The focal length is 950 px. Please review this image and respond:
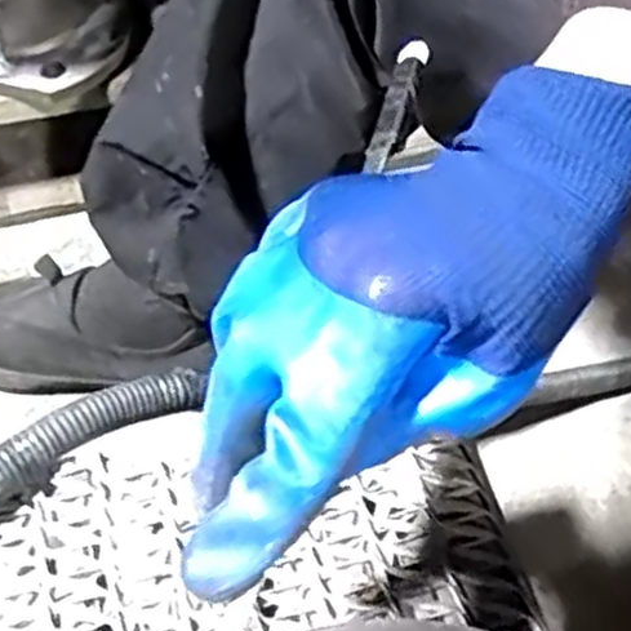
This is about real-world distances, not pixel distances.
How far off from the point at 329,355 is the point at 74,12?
22.46 inches

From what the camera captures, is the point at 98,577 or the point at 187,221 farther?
the point at 187,221

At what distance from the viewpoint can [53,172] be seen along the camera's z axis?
2.682 ft

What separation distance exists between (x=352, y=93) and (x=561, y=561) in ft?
1.142

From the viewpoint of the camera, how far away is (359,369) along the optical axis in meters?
0.256

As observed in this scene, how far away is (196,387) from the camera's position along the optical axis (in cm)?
49.3

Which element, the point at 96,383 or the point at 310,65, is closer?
the point at 310,65

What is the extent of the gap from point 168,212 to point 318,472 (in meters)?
0.358

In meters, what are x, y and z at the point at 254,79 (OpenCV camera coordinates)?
(-0.032, -0.126, 0.503)

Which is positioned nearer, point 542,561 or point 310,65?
point 310,65

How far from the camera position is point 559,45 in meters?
0.318

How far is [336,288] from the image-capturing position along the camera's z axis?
10.35 inches

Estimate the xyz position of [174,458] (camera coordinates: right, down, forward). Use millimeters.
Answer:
(-67, 68, 461)

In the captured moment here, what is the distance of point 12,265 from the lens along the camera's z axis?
0.800 metres

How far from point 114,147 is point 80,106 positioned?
8.10 inches

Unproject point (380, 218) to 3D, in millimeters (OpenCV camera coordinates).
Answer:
(19, -29, 280)

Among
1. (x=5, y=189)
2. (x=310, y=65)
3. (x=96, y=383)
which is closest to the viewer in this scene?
(x=310, y=65)

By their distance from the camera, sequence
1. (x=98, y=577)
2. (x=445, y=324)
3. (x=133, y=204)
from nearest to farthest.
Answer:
(x=445, y=324) < (x=98, y=577) < (x=133, y=204)

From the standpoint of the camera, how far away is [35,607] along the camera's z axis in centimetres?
42.3

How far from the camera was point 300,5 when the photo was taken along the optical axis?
45.9 centimetres

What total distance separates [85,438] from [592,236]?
0.276 m

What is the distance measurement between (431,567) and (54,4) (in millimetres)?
514

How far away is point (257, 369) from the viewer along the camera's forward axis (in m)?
0.270
